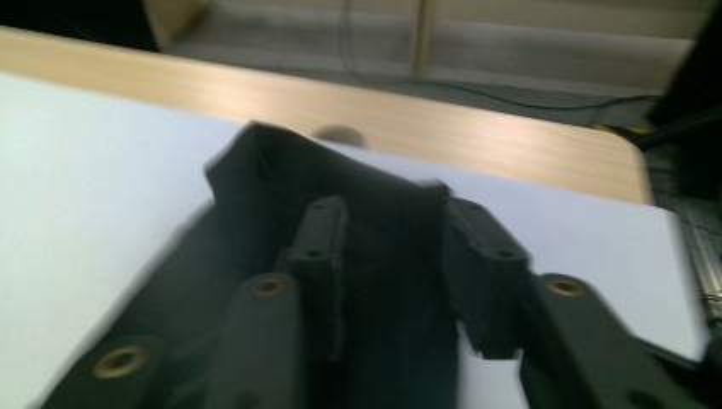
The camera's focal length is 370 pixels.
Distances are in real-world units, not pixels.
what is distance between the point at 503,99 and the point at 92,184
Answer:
Somewhere around 1239 mm.
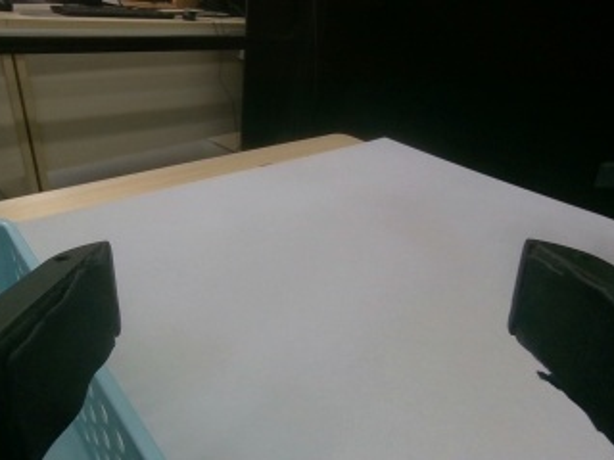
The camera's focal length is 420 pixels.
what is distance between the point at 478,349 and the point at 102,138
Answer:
Somewhere around 1512 mm.
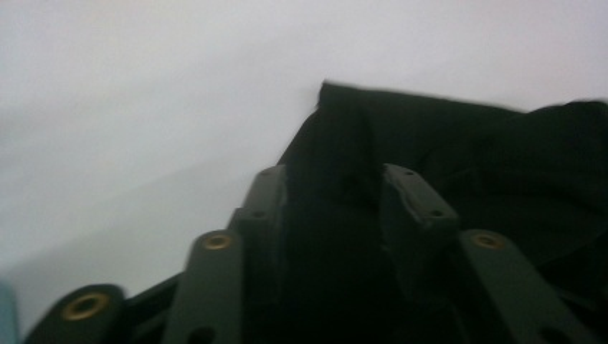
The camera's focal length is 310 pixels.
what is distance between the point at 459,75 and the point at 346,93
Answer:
Somewhere around 79 mm.
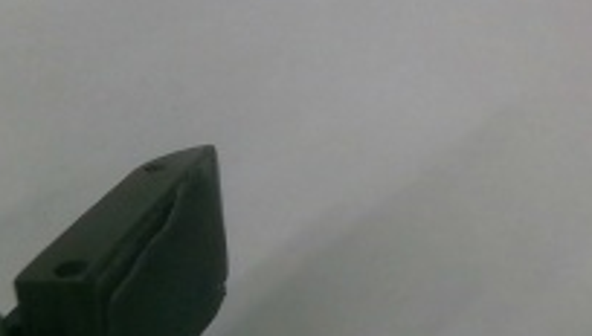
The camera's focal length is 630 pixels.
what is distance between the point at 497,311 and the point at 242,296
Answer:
Somewhere around 54 mm.
